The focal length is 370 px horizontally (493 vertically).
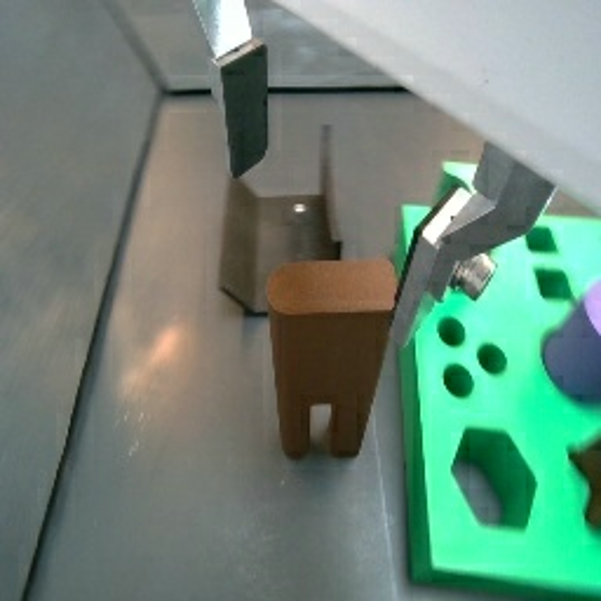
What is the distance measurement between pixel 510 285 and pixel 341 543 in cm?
20.6

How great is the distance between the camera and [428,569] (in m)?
0.220

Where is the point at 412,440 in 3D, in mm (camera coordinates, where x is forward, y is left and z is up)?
(272, -88, -76)

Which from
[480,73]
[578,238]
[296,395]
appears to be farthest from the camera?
[578,238]

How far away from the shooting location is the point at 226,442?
11.74 inches

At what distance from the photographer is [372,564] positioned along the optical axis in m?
0.257

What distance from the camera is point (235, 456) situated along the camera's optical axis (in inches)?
11.53

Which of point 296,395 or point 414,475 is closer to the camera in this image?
point 296,395

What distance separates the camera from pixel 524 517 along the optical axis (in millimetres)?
230

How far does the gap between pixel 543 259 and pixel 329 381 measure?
229 millimetres

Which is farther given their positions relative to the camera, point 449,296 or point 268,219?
point 268,219

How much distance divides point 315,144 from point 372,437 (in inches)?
11.50

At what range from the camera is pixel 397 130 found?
481mm

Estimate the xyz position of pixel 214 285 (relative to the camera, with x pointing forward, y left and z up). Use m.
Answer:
(0.371, 0.079, 0.013)

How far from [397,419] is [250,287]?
16.0 cm

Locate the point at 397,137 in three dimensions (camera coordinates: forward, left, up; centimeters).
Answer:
(47.5, -13.5, 16.1)

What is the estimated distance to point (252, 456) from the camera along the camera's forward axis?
293 mm

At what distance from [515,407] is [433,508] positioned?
8.5 centimetres

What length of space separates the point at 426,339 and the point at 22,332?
1.050 feet

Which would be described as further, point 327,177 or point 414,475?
point 327,177

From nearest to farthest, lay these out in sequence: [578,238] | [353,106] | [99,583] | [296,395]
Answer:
[296,395]
[99,583]
[578,238]
[353,106]

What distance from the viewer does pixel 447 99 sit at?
2.72 inches

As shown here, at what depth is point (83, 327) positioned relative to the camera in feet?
1.083
